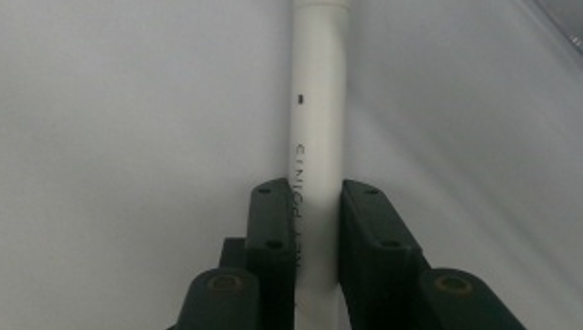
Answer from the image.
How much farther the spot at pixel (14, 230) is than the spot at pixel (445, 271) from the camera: 4 cm.
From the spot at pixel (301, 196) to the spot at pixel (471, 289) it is 3 cm.
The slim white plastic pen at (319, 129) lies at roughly 8 cm from the camera.
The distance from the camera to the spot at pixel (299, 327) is 9 cm.
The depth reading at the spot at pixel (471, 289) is 7 cm.
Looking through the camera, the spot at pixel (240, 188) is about 11 cm away.
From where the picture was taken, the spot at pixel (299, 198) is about 8 cm away.
